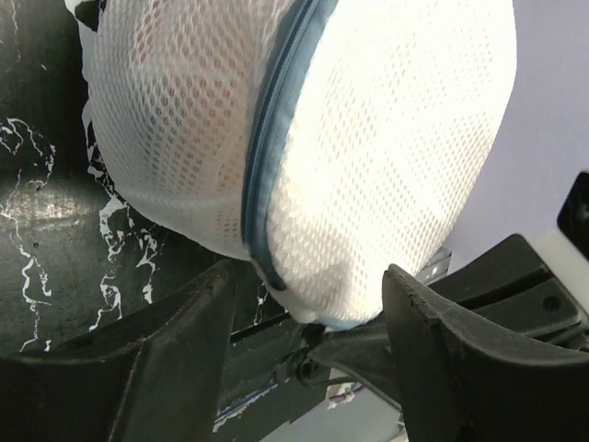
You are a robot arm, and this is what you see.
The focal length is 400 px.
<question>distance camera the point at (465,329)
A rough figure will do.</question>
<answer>3 inches</answer>
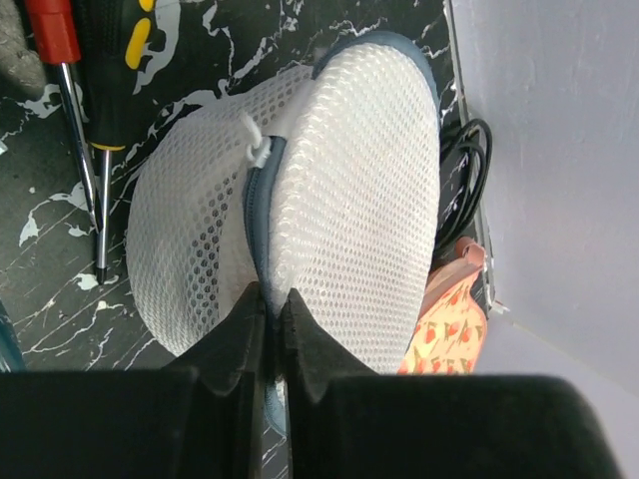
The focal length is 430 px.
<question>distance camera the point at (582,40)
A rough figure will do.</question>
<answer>12 inches</answer>
